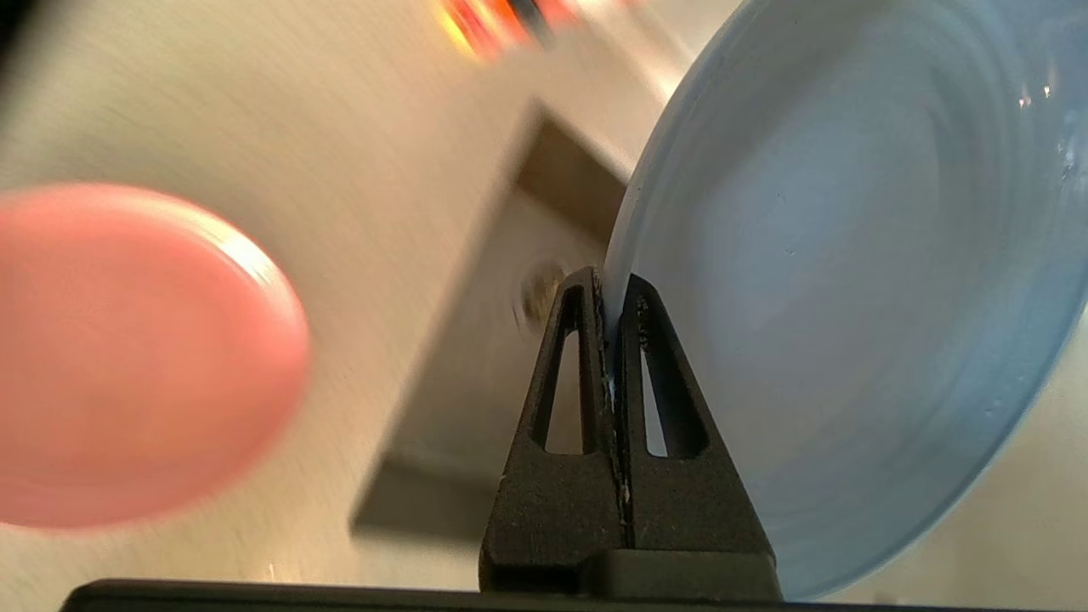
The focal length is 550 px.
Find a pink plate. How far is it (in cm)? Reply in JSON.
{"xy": [156, 341], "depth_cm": 34.0}
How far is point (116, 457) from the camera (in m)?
0.331
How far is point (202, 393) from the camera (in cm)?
35.8
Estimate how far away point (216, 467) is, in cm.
36.5
